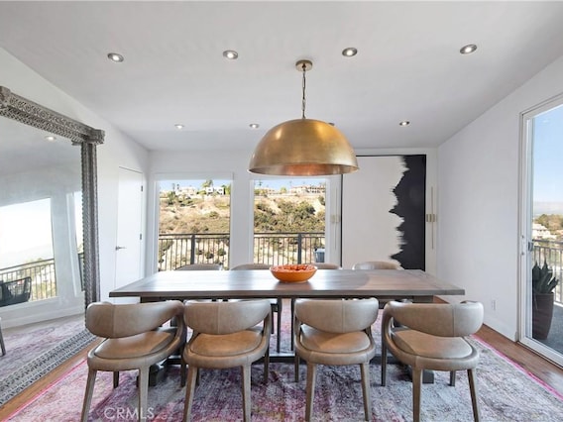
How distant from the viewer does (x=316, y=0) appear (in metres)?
1.74

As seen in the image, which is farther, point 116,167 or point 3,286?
point 116,167

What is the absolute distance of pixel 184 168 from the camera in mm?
5114

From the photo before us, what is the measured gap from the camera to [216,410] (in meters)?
1.98

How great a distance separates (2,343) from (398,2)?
3.63m

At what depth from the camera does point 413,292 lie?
2.06 meters

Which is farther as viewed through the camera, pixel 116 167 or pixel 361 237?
pixel 361 237

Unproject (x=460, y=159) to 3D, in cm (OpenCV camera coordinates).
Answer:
(264, -75, 409)

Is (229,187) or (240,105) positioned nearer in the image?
(240,105)

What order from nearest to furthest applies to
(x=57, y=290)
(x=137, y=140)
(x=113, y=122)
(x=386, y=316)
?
(x=386, y=316) → (x=57, y=290) → (x=113, y=122) → (x=137, y=140)

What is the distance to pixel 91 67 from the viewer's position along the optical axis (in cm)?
256

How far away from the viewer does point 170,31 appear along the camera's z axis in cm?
206

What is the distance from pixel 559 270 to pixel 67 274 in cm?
465

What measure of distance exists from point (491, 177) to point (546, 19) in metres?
1.88

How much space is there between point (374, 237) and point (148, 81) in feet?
13.0

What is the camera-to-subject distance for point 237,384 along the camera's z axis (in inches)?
89.8

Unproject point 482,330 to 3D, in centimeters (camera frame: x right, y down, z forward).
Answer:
(237, 140, 326)

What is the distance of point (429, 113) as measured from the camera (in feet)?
11.4

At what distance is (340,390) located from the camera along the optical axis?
2.16 m

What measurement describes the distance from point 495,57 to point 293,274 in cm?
246

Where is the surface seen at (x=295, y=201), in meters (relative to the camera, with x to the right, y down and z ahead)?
(0.28, -0.18, 5.27)

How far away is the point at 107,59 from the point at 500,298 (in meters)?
4.60

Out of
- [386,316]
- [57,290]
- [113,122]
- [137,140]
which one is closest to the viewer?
[386,316]
